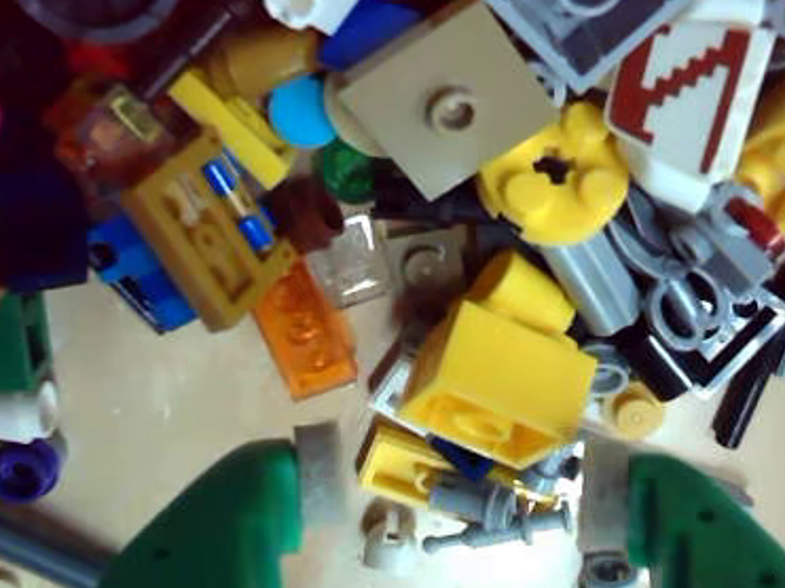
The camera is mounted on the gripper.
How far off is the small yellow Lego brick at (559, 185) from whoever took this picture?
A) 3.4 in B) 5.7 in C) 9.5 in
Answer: A
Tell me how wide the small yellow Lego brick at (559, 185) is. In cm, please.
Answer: 1.5 cm
